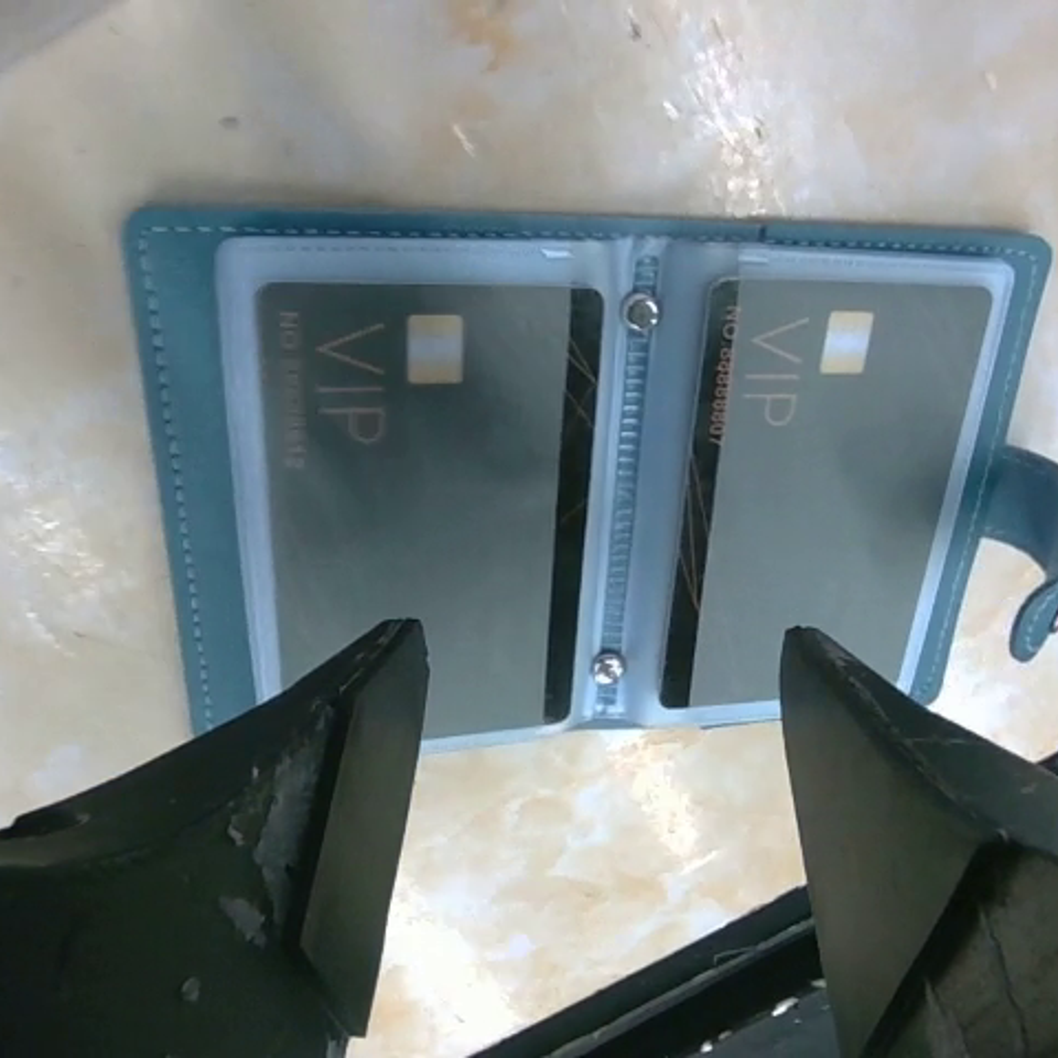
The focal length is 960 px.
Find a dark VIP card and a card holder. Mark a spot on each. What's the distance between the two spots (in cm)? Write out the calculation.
Dark VIP card: at (426, 380), depth ≈ 15.2 cm
Card holder: at (602, 439), depth ≈ 16.6 cm
Offset in the image plane ≈ 2.9 cm
Depth offset = 16.6 - 15.2 = 1.4 cm
Straight-line distance = √(offset in the image plane² + depth offset²) = √(2.9² + 1.4²) = 3.2 cm
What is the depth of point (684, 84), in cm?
15.2
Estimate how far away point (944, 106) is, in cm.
16.3
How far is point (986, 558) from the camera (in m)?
0.210
